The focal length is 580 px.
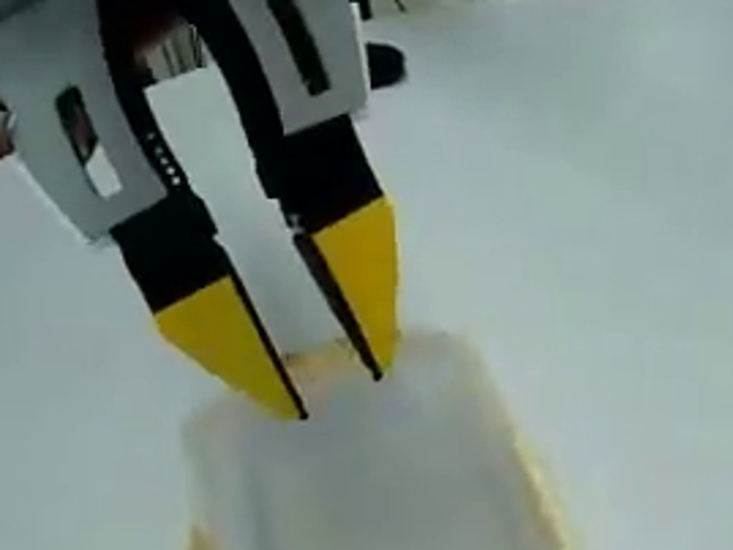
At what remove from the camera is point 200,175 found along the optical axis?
16.73 inches

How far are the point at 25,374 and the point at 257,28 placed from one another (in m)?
0.30

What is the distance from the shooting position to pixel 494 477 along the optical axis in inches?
9.23

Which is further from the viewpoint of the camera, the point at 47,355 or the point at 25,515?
the point at 47,355

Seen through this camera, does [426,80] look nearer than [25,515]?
No

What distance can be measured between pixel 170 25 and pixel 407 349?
195 millimetres

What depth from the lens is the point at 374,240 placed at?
14.4cm

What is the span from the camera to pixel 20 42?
10.8 centimetres

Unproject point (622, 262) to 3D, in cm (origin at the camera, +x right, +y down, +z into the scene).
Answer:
(14.6, -1.1, 30.8)

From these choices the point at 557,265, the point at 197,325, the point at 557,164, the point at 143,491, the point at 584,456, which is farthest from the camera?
the point at 557,164

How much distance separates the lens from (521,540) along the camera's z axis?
21.3cm

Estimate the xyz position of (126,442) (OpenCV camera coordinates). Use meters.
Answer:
(-0.128, 0.083, 0.275)

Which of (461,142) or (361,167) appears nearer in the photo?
(361,167)

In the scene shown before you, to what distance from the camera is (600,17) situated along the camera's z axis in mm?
557

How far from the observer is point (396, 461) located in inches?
9.71

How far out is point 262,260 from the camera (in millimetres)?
348

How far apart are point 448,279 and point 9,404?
280 millimetres

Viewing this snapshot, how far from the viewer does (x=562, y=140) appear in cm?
39.5

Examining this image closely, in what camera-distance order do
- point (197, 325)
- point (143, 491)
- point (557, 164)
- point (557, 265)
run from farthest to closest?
point (557, 164) > point (557, 265) > point (143, 491) > point (197, 325)

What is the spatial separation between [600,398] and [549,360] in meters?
0.03

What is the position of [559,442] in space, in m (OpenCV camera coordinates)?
(0.087, 0.074, 0.240)

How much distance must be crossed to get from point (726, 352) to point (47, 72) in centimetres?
31.0

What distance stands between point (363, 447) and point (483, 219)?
0.16m
